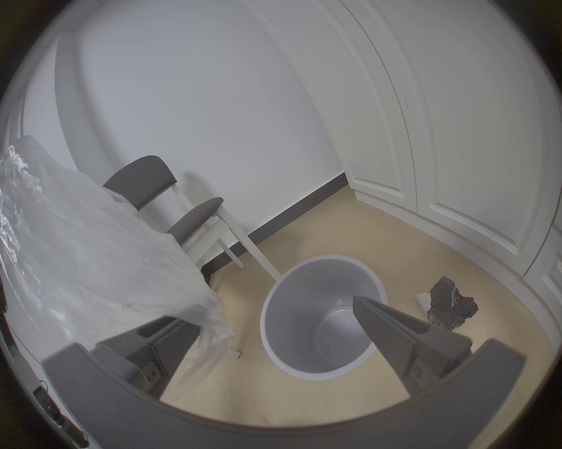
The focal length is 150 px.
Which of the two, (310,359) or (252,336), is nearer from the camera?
(310,359)

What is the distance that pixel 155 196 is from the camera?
553mm

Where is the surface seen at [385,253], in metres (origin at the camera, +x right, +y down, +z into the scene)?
(0.375, 0.101, 0.473)

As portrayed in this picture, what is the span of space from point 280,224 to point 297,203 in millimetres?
172

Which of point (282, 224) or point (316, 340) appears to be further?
point (282, 224)

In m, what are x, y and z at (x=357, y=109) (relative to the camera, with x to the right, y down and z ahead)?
(0.242, -0.365, 0.370)

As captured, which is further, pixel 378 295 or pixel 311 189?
pixel 311 189

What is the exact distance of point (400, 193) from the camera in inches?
17.17

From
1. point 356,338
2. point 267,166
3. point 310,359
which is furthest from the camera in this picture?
point 267,166

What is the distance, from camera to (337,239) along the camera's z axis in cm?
65.7

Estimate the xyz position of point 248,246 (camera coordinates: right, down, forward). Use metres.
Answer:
(-0.106, 0.071, 0.482)

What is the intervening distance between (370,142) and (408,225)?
1.154ft

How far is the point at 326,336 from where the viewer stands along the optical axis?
14.42 inches

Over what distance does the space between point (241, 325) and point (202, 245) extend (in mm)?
406

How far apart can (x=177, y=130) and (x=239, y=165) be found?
0.399 meters

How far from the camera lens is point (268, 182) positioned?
852 millimetres

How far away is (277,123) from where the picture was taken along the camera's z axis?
726mm

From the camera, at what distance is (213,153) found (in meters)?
0.717

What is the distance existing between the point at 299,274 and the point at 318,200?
72.2 centimetres

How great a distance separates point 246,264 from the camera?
879 millimetres

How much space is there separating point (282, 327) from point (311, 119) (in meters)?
0.963

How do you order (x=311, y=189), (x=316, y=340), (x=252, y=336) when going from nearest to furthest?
(x=316, y=340) → (x=252, y=336) → (x=311, y=189)

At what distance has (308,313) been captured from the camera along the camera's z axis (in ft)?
1.217
